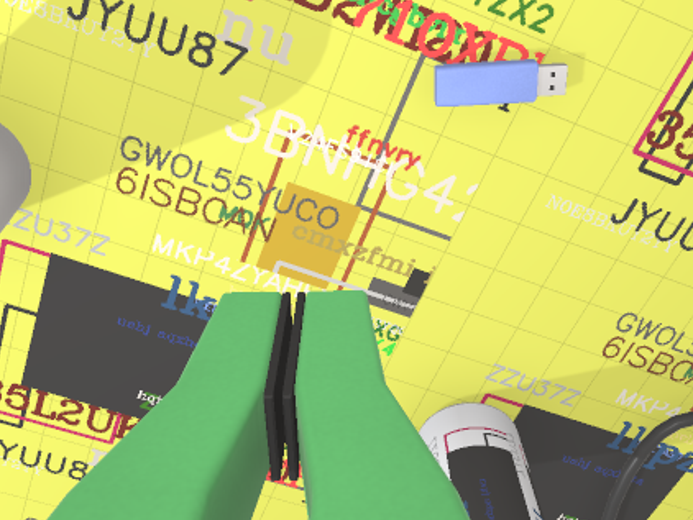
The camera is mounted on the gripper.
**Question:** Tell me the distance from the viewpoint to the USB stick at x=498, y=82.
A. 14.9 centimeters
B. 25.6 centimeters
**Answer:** B.

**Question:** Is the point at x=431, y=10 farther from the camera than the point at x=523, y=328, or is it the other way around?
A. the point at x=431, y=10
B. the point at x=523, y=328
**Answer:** B.

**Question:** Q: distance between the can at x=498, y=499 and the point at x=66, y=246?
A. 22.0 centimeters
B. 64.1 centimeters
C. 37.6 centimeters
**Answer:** A.

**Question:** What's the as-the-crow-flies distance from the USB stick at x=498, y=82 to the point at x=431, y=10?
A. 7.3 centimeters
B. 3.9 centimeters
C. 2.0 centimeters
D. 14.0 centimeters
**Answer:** B.

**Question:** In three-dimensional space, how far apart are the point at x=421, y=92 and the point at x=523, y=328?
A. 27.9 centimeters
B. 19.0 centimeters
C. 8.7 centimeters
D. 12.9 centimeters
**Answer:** D.

